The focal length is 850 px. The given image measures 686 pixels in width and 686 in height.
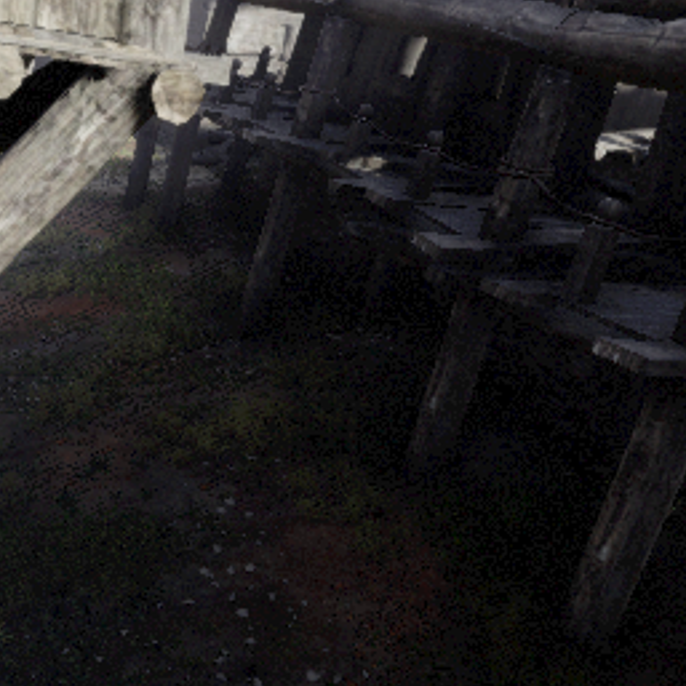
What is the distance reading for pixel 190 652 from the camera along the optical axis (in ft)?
24.5

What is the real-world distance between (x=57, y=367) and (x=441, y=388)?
5601 millimetres

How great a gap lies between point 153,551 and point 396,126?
839 cm

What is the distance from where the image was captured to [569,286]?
820cm

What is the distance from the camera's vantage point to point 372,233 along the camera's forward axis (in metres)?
9.93

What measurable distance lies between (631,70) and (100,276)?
8942 mm

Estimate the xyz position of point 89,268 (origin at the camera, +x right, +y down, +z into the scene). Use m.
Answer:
(-4.64, -1.35, 14.93)

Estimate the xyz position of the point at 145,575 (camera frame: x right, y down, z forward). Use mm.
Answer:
(-1900, 2174, 8072)

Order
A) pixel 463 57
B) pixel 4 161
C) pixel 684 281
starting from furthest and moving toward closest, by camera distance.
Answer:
pixel 463 57
pixel 684 281
pixel 4 161

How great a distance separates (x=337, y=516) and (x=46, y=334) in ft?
20.0

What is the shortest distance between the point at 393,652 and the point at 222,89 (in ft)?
33.1

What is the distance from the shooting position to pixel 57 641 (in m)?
7.64

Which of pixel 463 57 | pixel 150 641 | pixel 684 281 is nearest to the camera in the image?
pixel 150 641

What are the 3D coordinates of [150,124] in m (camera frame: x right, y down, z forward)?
(-4.25, -4.84, 18.10)

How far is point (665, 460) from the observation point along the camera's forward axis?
295 inches

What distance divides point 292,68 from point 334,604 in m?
11.6

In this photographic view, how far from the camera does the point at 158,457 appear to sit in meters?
9.97

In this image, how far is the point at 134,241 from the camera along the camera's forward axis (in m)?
17.0

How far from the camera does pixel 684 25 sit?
7606mm

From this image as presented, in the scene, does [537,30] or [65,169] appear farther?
[537,30]

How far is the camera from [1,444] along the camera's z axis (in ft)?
32.8

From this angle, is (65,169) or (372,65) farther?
(372,65)
